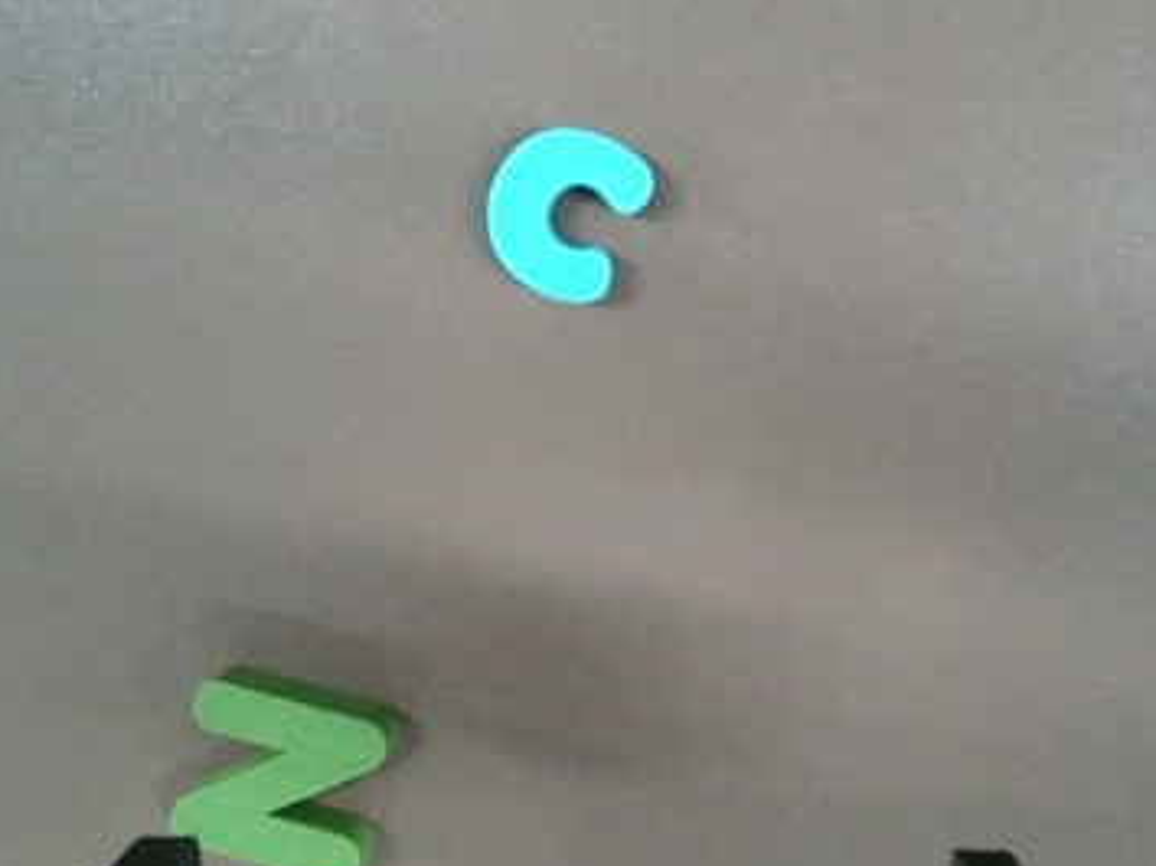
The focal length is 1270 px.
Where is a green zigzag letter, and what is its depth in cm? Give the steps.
Location: (259, 815)
Endpoints: (261, 863), (305, 685)
Size in the image = √((305 - 261)² + (863 - 685)²) = 183 px
Actual size ≈ 3.1 cm
Depth = focal length × actual size / size in the image = 1270 × 3.1 / 183 = 21.5 cm
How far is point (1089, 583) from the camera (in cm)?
19.9
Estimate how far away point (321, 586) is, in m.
0.204
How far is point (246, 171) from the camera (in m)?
0.192
